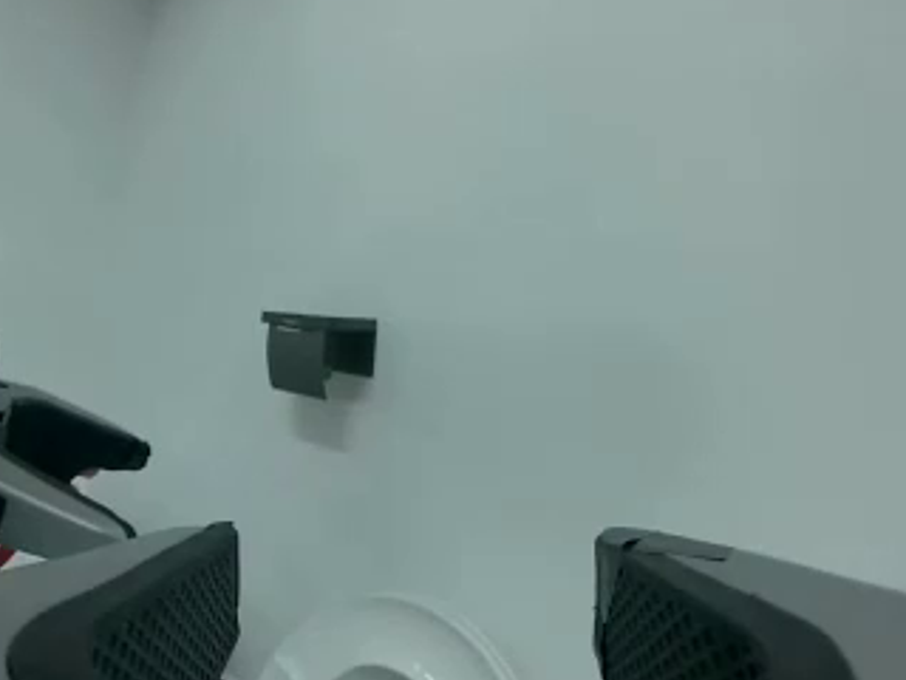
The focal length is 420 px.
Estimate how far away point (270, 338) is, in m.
0.687
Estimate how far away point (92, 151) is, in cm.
121.4
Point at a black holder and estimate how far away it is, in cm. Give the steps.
Pixel: (307, 349)
Endpoints: (267, 355), (375, 355)
Apparent size = 375 - 267 = 108 px
Real size ≈ 17.9 cm
Depth = focal length · real size / apparent size = 420 · 17.9 / 108 = 69.6 cm
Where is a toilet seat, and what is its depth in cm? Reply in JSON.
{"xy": [332, 641], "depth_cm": 39.1}
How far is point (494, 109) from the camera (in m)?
0.626
